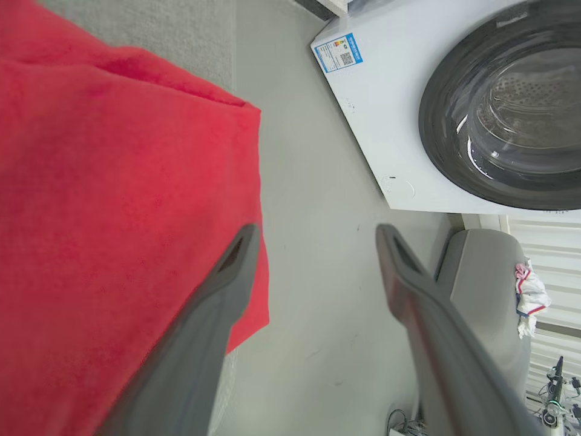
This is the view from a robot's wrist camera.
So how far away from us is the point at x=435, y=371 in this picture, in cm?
6.1 cm

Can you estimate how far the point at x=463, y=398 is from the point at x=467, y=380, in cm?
0.4 cm

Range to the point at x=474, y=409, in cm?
5.2 cm

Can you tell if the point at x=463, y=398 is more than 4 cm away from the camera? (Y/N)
Y

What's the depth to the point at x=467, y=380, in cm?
5.6 cm

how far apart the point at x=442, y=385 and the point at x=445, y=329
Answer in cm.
1.3 cm

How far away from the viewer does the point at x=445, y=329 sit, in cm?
6.6 cm

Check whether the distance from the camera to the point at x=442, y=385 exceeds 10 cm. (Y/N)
N

